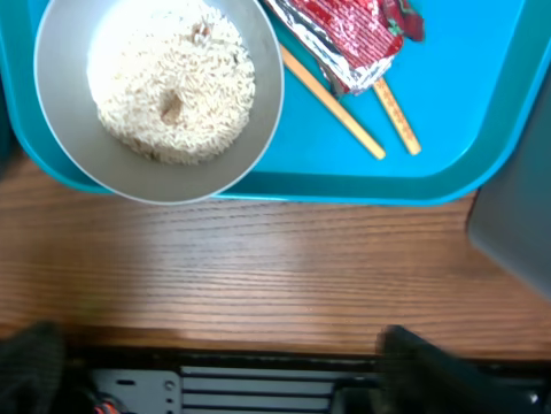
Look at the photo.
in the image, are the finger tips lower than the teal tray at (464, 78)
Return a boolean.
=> True.
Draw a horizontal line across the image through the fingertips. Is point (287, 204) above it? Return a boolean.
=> True.
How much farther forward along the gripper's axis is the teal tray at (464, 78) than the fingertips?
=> I'd say 15.9 centimetres.
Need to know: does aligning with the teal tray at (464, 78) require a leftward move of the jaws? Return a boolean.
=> False
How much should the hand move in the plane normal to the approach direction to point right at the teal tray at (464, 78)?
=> Move 14.4 centimetres to the right and 4.5 centimetres up.
